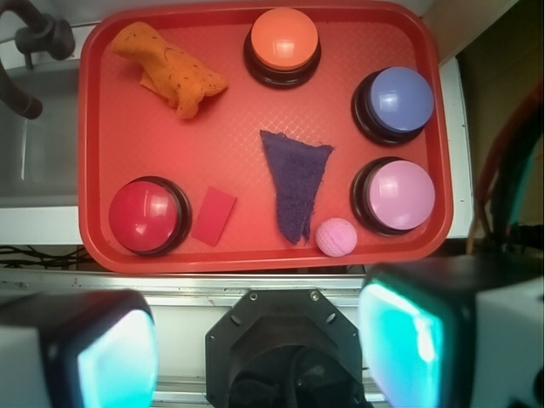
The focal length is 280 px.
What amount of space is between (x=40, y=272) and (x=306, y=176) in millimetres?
315

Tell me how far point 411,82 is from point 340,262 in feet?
0.668

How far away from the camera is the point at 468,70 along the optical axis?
0.320 metres

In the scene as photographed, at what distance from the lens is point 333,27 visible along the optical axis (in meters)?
0.326

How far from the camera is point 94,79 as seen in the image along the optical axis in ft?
1.019

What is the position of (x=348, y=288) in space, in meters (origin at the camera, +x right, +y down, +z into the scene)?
(0.096, 0.086, 0.296)

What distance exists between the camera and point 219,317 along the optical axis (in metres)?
0.294

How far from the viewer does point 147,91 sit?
12.36 inches

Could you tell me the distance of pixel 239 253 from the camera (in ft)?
0.993

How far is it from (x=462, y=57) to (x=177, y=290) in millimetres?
439

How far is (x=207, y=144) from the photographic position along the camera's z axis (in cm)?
31.1

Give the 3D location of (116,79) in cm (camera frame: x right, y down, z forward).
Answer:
(-16.5, -14.9, 31.5)

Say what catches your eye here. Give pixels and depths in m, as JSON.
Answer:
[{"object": "orange button", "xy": [283, 42], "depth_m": 0.288}, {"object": "orange rag", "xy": [169, 68], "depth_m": 0.263}, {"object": "red tray", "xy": [230, 153], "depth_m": 0.311}]

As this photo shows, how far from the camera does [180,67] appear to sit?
0.871 feet

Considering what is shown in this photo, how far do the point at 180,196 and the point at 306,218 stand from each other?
0.135 metres
